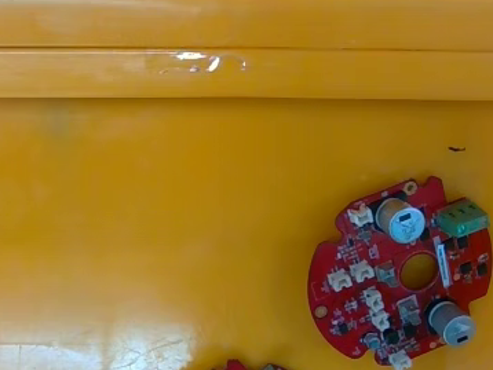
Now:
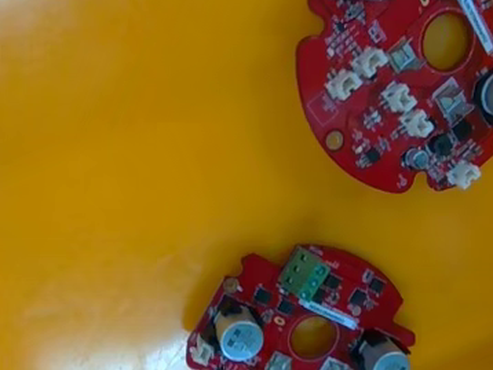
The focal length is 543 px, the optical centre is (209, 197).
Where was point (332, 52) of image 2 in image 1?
[340, 256]
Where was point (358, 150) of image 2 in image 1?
[334, 322]
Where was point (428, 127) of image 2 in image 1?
[386, 325]
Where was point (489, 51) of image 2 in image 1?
[445, 285]
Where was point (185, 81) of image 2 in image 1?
[235, 234]
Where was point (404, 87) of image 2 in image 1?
[379, 295]
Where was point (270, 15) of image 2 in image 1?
[308, 213]
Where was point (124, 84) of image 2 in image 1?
[194, 222]
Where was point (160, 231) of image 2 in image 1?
[178, 322]
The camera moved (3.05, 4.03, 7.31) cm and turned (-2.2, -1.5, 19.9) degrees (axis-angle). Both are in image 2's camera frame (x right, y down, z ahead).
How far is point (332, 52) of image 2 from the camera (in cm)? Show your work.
Match in image 1: (340, 256)
Lens distortion: small
Corrected for the turn = (340, 256) rotated by (2.2, 1.5, -19.9) degrees = (363, 185)
Disparity in y = 185 - 52 = 133 px
Pixels from centre = 185 - 197 = -12 px
Depth = (focal length · move down - pixels from centre · move ahead) / disparity = (543 · 4.03 - (-12) · 7.31) / 133 = (2188.29 - (-87.72)) / 133 = 2276.01 / 133 = 17.1 cm
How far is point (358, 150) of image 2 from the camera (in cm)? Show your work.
Match in image 1: (334, 322)
Lens distortion: small
Corrected for the turn = (334, 322) rotated by (2.2, 1.5, -19.9) degrees = (380, 249)
Disparity in y = 249 - 150 = 99 px
Pixels from centre = 249 - 197 = 52 px
Depth = (focal length · move down - pixels from centre · move ahead) / disparity = (543 · 4.03 - 52 · 7.31) / 99 = (2188.29 - 380.12) / 99 = 1808.17 / 99 = 18.3 cm
